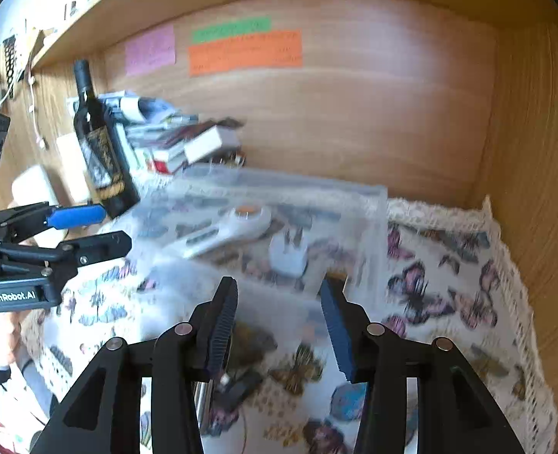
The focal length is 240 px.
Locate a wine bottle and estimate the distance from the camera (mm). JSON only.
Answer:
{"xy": [101, 153], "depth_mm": 277}

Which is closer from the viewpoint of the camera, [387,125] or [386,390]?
[386,390]

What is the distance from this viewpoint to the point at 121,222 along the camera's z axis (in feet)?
1.048

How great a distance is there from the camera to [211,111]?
383 mm

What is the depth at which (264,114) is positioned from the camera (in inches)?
14.28

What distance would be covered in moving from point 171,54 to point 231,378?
498 mm

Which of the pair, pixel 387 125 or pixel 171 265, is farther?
pixel 387 125

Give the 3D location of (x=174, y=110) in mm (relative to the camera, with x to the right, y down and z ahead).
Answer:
(-200, -222, 382)

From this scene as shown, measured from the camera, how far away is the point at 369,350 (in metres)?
0.068

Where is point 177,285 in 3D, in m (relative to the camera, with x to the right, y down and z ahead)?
(-0.109, 0.063, 0.233)

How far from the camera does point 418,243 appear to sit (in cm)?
26.5

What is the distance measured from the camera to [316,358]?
170 millimetres

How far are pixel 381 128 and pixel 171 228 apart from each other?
0.347m

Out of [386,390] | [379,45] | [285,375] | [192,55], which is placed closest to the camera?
[386,390]

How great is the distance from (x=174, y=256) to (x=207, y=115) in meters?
0.278

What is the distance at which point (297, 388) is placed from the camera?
5.94 inches

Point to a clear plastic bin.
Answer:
(376, 210)

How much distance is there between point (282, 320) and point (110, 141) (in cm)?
35.3

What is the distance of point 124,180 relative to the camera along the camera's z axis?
32.8 centimetres

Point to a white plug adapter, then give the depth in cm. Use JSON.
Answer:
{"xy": [288, 255], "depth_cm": 22.7}
